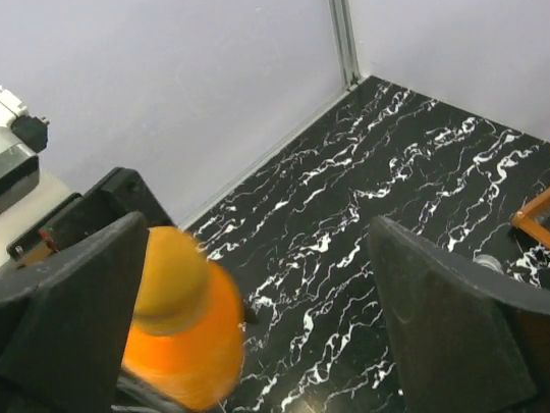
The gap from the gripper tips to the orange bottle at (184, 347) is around 0.065 metres.
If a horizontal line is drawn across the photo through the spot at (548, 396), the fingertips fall above it.
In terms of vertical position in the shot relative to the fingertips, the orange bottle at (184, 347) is further down.
